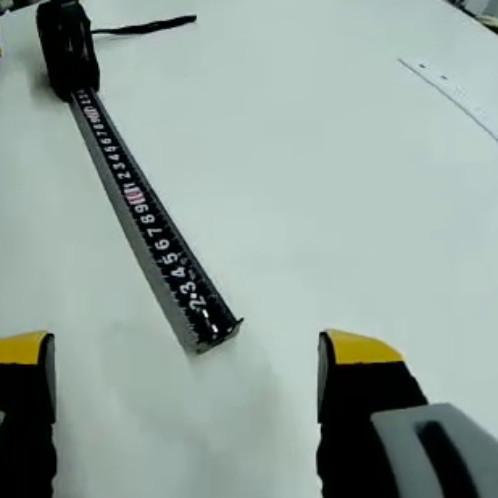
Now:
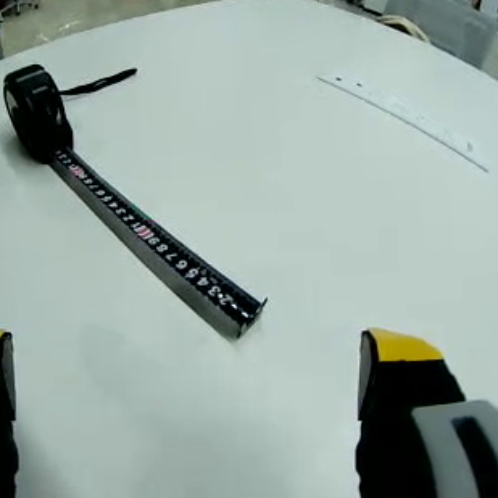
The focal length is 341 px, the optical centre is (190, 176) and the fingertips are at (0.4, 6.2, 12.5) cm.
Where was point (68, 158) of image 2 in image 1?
[88, 99]
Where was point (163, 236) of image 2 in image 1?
[154, 204]
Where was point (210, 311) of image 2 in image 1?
[174, 315]
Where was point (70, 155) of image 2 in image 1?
[91, 96]
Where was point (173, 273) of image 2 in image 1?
[147, 253]
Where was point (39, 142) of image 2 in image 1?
[61, 77]
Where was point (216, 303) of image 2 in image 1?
[184, 305]
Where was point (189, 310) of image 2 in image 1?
[157, 304]
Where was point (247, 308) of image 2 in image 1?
[220, 321]
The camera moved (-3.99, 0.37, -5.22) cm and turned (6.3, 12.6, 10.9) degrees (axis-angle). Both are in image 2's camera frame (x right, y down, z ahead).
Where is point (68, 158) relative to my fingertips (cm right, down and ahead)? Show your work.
In image 1: (88, 99)
Lens distortion: small
Corrected for the turn = (88, 99) rotated by (-6.3, -12.6, -10.9) degrees = (-9, 162)
Disparity in x = -9 − 68 = -77 px
Pixels from centre = -9 − 190 = -199 px
Depth = (focal length × move right − pixels from centre × move ahead) / disparity = (341 × (-3.99) − (-199) × (-5.22)) / (-77) = (-1360.59 − 1038.78) / (-77) = -2399.37 / (-77) = 31.2 cm
Right of the camera ≈ -11.7 cm
Down from the camera ≈ -1.7 cm
From the fingertips = (right, down, depth) − fingertips = (-11.7, -1.7, 31.2) − (0.4, 6.2, 12.5) = (-12.1, -7.9, 18.7) cm
Between the fingers? no
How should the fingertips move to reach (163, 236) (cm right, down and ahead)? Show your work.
In image 1: (154, 204)
Lens distortion: small
Corrected for the turn = (154, 204) rotated by (-6.3, -12.6, -10.9) degrees = (84, 259)
Disparity in x = 84 − 163 = -79 px
Pixels from centre = 84 − 190 = -106 px
Depth = (focal length × move right − pixels from centre × move ahead) / disparity = (341 × (-3.99) − (-106) × (-5.22)) / (-79) = (-1360.59 − 553.32) / (-79) = -1913.91 / (-79) = 24.2 cm
Right of the camera = (x − centre x) × depth / focal length = (163 − 190) × 24.2 / 341 = -1.9 cm
Down from the camera = (y − centre y) × depth / focal length = (236 − 176) × 24.2 / 341 = 4.3 cm
From the fingertips = (right, down, depth) − fingertips = (-1.9, 4.3, 24.2) − (0.4, 6.2, 12.5) = (-2.3, -1.9, 11.7) cm
Between the fingers? no
